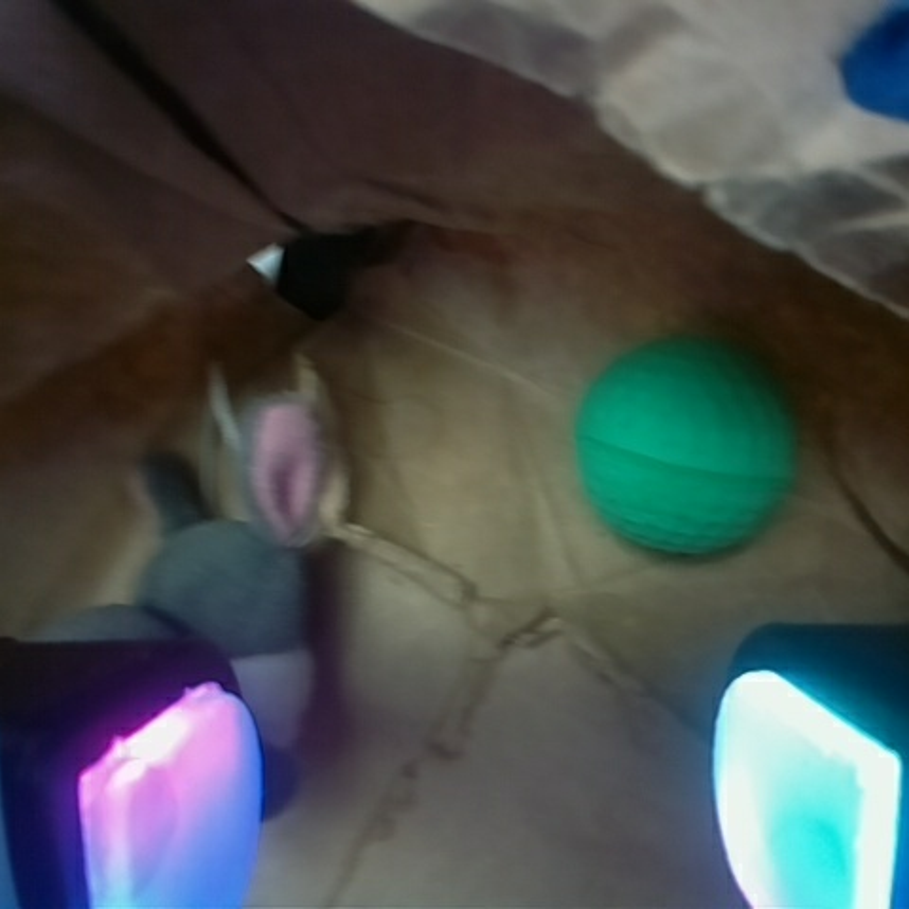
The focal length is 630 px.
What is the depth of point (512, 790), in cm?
11.3
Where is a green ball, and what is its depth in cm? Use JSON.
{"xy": [682, 427], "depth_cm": 10.8}
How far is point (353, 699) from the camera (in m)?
0.120
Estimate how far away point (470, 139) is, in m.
0.083
